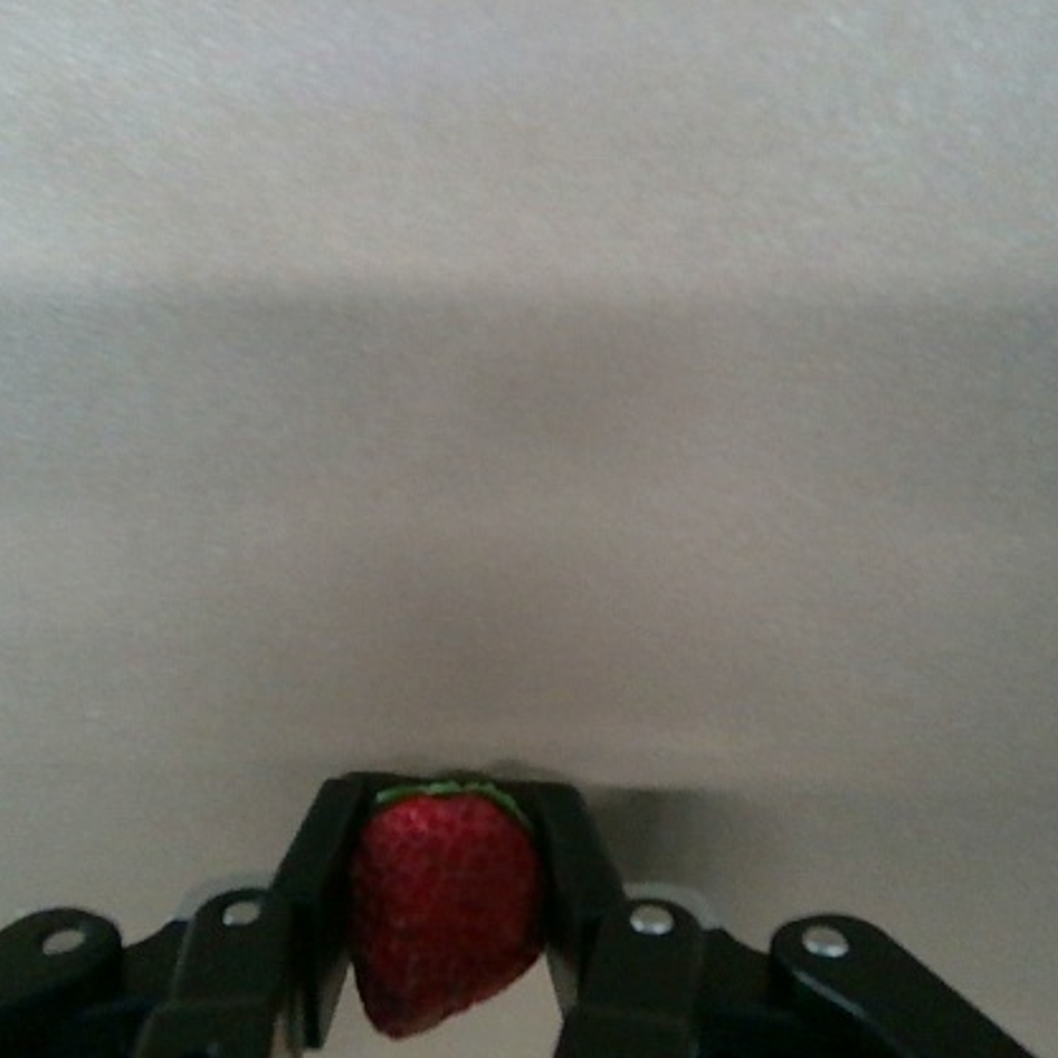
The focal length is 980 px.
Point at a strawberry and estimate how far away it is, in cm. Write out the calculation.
Pixel: (444, 861)
Endpoints: (446, 783), (446, 1016)
Size in pixels = 1016 - 783 = 233 px
Real size ~ 3.1 cm
Depth = focal length * real size / size in pixels = 980 * 3.1 / 233 = 13.0 cm
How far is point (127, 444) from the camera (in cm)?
14.4
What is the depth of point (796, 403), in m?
0.133
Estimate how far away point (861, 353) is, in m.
0.131
